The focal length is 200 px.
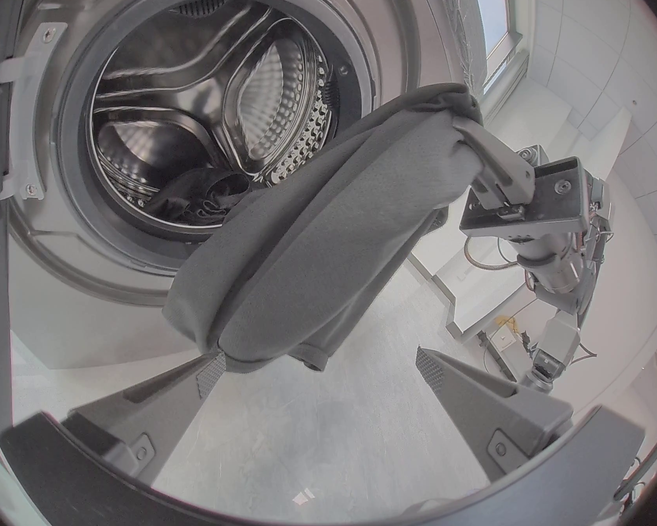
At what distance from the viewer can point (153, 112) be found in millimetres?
231

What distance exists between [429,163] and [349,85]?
0.172 metres

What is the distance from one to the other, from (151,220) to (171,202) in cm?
4.3

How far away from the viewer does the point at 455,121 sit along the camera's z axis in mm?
90

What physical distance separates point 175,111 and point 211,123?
0.254 ft

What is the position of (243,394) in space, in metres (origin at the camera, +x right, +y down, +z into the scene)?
(-0.199, 0.319, 0.416)

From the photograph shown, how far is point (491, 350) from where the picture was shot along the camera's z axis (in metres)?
1.943

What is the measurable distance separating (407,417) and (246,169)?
103.2 centimetres

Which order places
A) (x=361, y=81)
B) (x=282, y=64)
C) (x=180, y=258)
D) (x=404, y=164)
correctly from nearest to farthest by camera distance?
(x=404, y=164)
(x=361, y=81)
(x=180, y=258)
(x=282, y=64)

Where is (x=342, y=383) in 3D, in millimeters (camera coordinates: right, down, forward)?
(52, 402, 625)

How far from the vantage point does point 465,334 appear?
1.504m

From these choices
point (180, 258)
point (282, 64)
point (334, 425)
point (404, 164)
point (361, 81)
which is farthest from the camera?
point (334, 425)

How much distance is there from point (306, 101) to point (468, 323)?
1.880 metres

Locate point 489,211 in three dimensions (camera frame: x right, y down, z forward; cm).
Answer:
(13.3, -4.0, 13.9)

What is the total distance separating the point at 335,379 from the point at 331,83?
733 millimetres

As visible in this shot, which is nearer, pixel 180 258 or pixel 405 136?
pixel 405 136

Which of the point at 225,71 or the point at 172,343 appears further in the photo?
the point at 172,343

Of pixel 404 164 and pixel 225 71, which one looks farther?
pixel 225 71

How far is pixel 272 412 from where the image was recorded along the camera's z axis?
1.400 ft

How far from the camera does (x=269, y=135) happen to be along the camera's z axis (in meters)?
0.442

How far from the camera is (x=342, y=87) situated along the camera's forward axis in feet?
0.609

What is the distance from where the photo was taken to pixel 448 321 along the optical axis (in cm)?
170.8

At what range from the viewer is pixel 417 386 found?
0.849 meters
